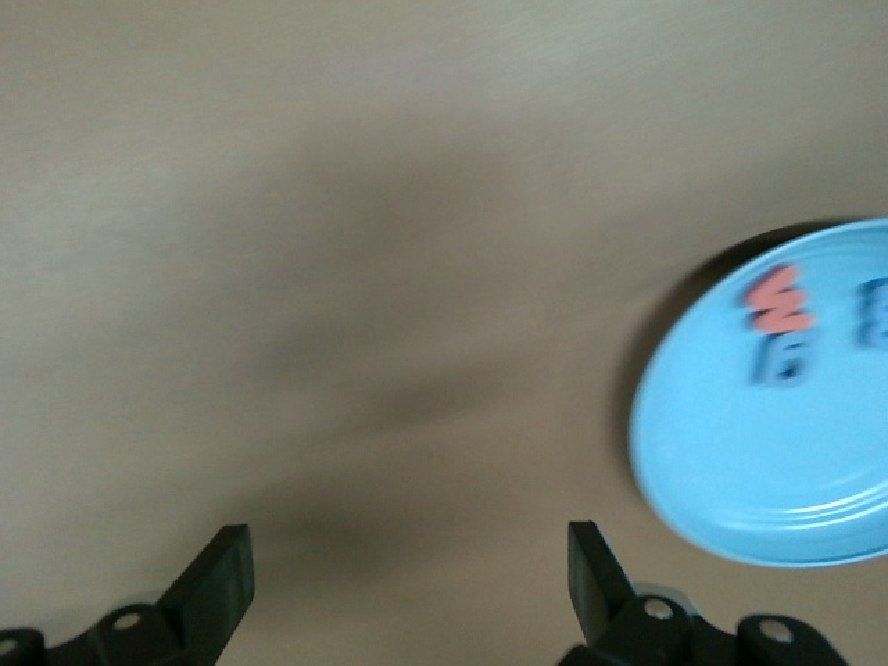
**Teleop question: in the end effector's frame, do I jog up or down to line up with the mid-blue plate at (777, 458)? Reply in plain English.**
In the gripper frame, pointing straight at the mid-blue plate at (777, 458) requires the gripper to move down.

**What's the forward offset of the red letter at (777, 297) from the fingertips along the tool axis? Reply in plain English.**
Along the gripper's pointing direction, the red letter at (777, 297) lies ahead of the fingertips by 3.9 in.

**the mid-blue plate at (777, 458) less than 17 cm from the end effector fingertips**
No

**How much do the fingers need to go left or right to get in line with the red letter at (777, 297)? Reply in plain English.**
Laterally, the red letter at (777, 297) lies away from the gripper tips by 6.7 in to the right.

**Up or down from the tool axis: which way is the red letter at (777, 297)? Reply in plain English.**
For pointing at the red letter at (777, 297), the required vertical shift in the end effector's frame is up.

